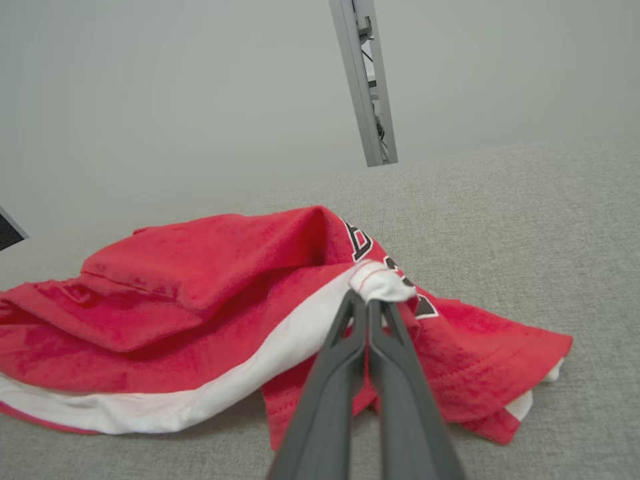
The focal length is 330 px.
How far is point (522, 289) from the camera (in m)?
0.186
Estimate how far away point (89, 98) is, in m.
0.648
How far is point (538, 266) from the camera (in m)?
0.198
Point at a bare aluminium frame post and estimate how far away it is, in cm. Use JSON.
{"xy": [363, 80], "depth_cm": 60.3}
